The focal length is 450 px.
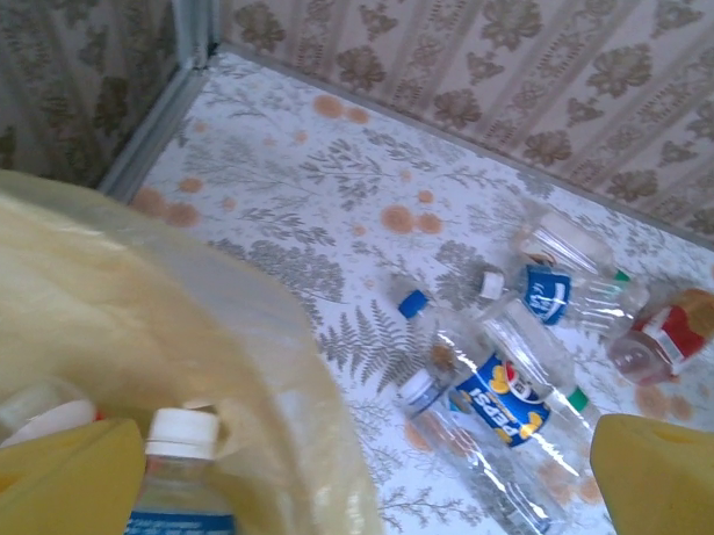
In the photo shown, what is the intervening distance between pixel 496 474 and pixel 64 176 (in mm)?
517

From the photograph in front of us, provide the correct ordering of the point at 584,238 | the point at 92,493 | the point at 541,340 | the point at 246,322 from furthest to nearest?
the point at 584,238, the point at 541,340, the point at 246,322, the point at 92,493

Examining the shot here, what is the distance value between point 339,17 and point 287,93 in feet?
0.36

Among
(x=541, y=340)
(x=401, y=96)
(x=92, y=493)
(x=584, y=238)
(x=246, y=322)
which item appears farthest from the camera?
(x=401, y=96)

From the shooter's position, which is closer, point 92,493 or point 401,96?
point 92,493

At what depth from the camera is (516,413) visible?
0.41 metres

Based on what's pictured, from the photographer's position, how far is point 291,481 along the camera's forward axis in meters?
0.13

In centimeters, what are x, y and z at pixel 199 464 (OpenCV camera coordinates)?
(-6.5, 8.1, 18.3)

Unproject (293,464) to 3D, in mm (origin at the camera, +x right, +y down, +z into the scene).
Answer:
(-18, 57, 130)

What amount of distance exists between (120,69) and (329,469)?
506 millimetres

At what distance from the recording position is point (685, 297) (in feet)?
1.77

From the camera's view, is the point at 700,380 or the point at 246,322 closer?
the point at 246,322

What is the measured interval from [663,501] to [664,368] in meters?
0.49

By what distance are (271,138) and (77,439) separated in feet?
1.65

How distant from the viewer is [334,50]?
59.3cm

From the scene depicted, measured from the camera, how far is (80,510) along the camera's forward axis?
74mm

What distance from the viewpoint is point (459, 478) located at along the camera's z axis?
16.88 inches

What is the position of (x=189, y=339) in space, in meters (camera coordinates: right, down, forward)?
(-0.056, 0.024, 0.151)

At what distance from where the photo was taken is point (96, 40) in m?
0.42

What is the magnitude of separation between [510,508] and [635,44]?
503 millimetres

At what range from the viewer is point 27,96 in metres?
0.36

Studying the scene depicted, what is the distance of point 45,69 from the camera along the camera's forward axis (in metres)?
0.37

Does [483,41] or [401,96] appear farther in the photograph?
[401,96]
